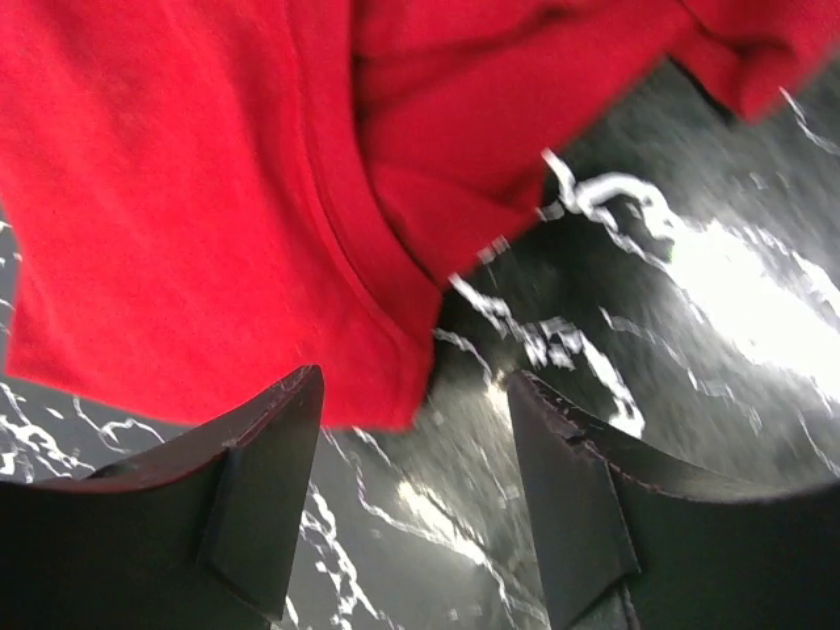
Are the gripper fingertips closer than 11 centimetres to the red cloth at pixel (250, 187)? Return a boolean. true
